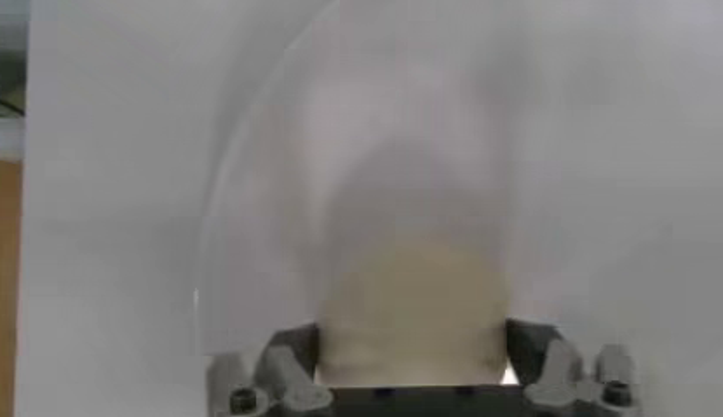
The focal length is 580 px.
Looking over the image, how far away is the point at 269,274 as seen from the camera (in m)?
0.234

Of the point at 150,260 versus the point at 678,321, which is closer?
the point at 678,321

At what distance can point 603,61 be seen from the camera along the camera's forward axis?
0.751 ft

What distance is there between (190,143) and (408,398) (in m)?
0.152

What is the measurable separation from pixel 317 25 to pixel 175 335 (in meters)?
0.144

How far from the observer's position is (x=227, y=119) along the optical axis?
253 millimetres

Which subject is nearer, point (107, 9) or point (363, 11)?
point (363, 11)

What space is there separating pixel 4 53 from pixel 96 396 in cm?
81.6

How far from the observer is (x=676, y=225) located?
0.229 m

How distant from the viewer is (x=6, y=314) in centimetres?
108.1

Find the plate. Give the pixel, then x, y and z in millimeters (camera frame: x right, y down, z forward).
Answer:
(675, 145), at (130, -26, 228)

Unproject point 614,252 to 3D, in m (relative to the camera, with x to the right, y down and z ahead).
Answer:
(0.105, 0.018, 0.233)

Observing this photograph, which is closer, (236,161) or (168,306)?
(236,161)

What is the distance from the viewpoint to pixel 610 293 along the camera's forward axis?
23.3cm

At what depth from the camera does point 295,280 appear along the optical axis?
238 mm

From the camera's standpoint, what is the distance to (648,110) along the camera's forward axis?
229 mm

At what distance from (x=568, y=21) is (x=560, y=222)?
0.268 ft

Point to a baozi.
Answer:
(413, 302)

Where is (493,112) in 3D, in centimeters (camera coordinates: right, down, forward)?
(5.5, -4.0, 23.5)
